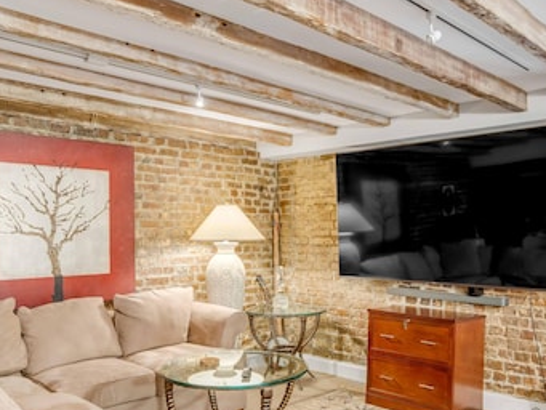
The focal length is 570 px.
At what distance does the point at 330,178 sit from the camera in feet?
17.6

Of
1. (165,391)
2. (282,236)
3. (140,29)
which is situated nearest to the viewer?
(140,29)

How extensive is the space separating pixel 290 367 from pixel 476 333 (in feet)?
5.14

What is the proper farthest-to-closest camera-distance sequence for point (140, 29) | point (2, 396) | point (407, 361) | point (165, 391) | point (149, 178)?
point (149, 178) → point (407, 361) → point (165, 391) → point (140, 29) → point (2, 396)

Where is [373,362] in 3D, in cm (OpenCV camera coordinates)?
(79, 123, 430)

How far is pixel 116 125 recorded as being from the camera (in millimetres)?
4697

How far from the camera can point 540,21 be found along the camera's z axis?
2588mm

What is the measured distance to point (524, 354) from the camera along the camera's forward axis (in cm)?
389

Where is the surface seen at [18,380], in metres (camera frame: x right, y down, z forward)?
(-1.50, 1.04, 3.45)

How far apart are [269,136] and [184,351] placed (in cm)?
218

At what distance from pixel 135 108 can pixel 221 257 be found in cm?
142

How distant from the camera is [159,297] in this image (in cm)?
440

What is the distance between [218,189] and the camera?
5.41 meters

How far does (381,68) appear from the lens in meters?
3.37

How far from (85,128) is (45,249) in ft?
3.21

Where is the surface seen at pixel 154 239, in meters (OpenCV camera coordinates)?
(-1.00, 0.30, 4.94)

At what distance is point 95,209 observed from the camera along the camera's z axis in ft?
15.0

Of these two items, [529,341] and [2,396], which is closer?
[2,396]

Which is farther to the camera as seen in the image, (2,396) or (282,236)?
(282,236)

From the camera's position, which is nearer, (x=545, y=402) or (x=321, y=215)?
(x=545, y=402)

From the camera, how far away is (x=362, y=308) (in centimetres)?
507

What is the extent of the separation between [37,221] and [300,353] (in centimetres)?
257

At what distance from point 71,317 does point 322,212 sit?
2.47m
